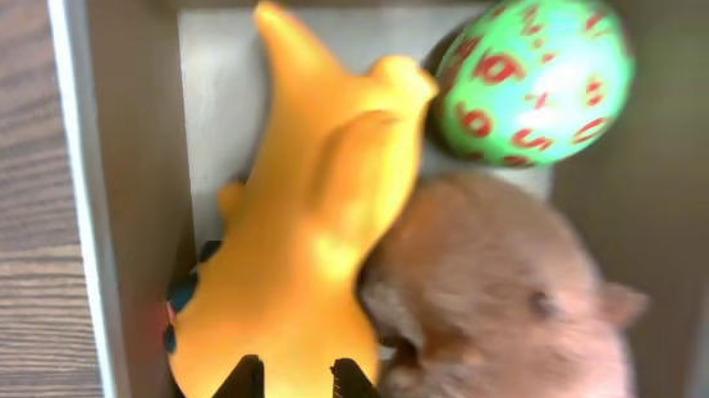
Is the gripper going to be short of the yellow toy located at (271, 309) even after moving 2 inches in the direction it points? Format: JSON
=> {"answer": false}
